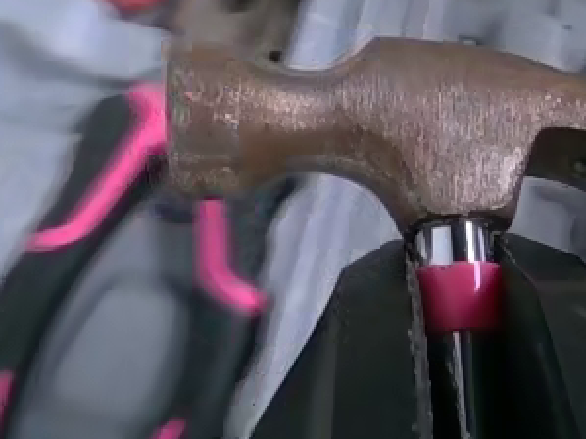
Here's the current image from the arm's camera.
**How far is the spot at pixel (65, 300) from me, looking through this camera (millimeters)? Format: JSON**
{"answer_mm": 167}

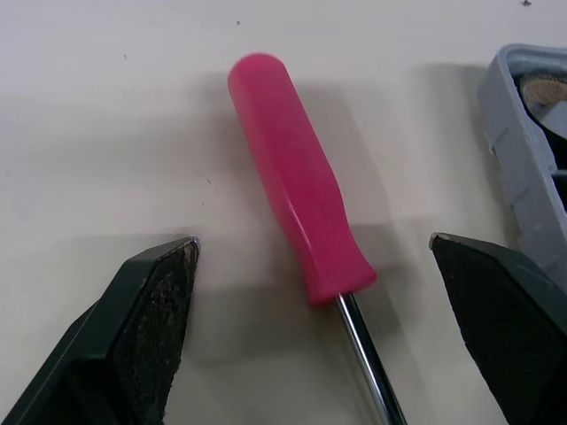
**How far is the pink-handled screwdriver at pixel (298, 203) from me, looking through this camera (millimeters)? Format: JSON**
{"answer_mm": 100}

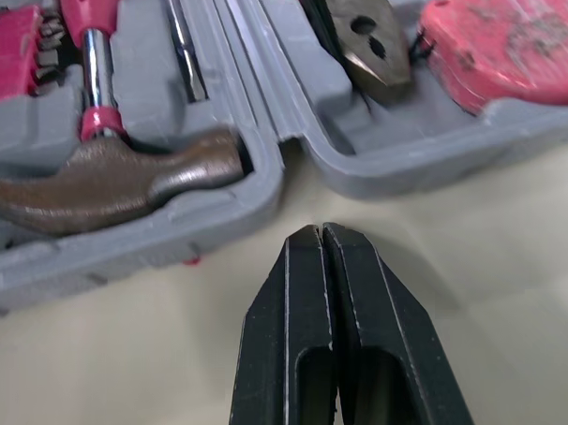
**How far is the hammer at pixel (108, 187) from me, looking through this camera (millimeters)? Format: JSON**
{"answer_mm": 96}

